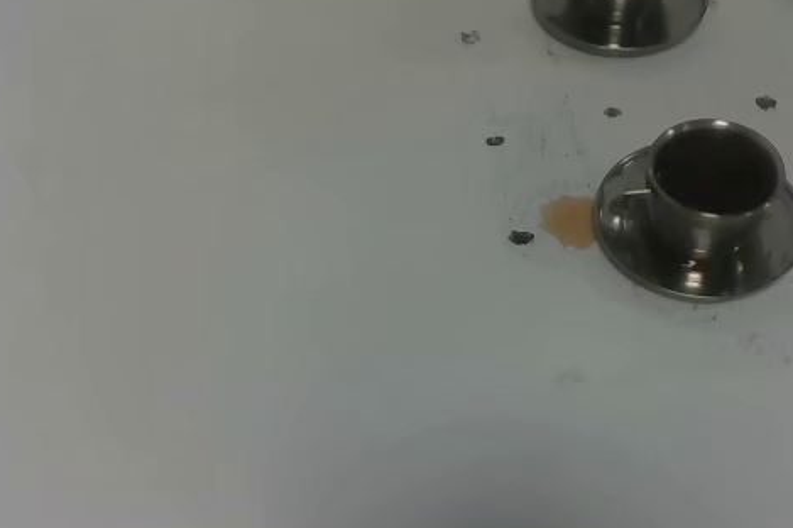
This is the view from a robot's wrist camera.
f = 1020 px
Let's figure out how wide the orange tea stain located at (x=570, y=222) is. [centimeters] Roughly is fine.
2
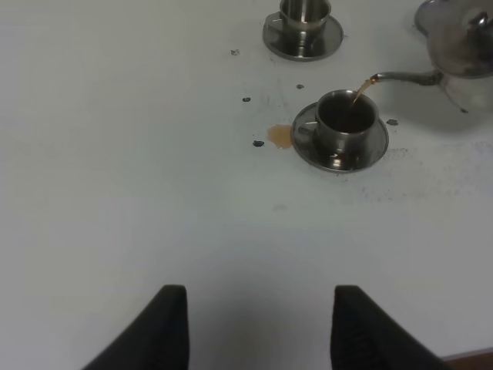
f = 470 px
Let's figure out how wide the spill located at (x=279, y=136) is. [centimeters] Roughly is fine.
2
